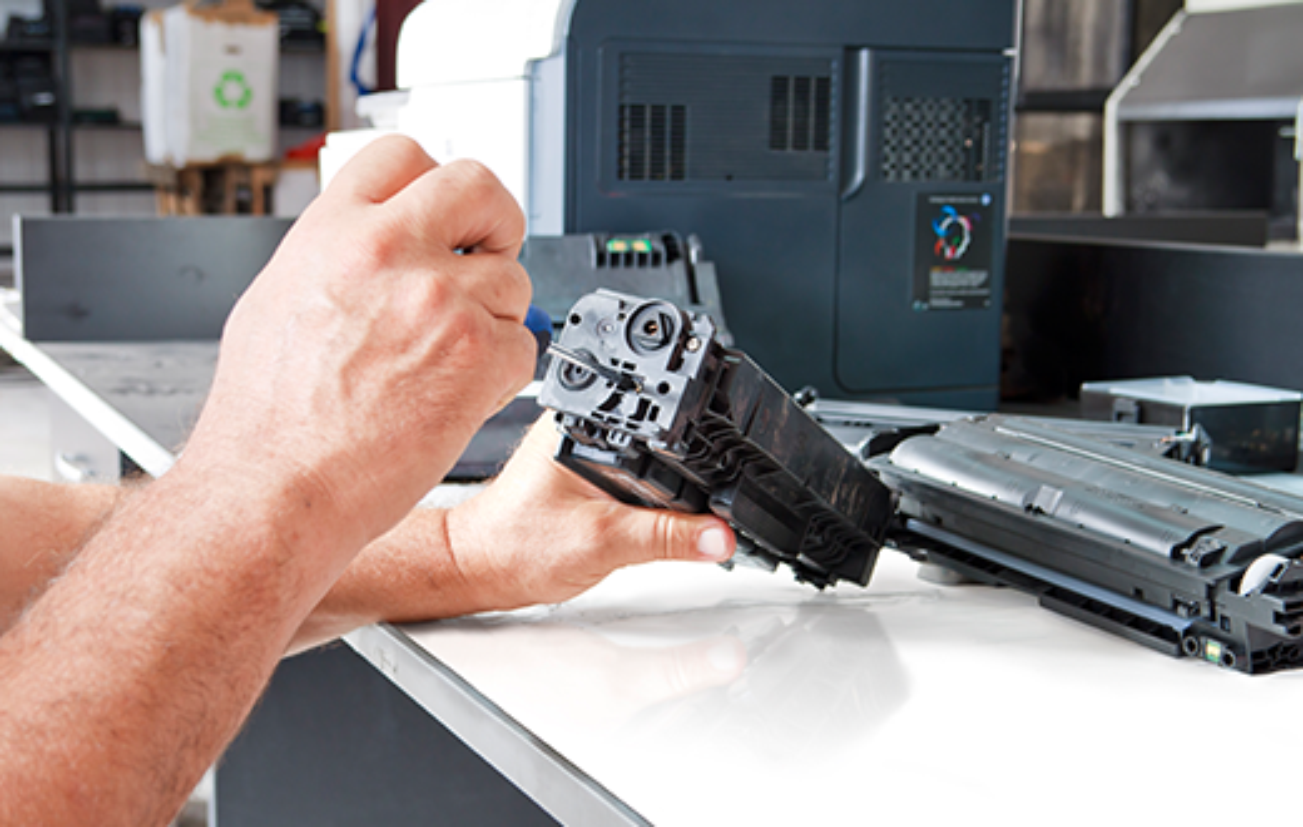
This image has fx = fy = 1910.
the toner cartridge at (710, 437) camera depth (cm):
69.1
